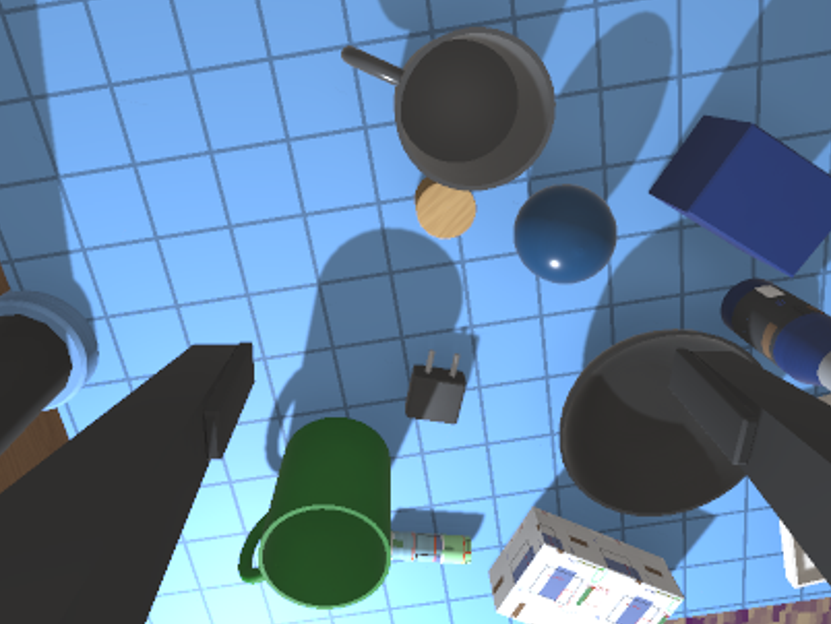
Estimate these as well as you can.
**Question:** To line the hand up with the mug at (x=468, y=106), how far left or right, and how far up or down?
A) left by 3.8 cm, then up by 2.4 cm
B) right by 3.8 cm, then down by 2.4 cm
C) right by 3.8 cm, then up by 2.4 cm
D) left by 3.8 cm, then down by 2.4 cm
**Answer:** C)

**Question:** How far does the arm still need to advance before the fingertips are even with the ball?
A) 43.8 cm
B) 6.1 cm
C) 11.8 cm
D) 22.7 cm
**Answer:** D)

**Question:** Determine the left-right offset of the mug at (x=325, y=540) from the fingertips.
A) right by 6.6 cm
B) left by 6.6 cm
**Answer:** B)

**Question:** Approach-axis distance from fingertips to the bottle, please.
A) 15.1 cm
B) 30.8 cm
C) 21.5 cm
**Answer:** C)

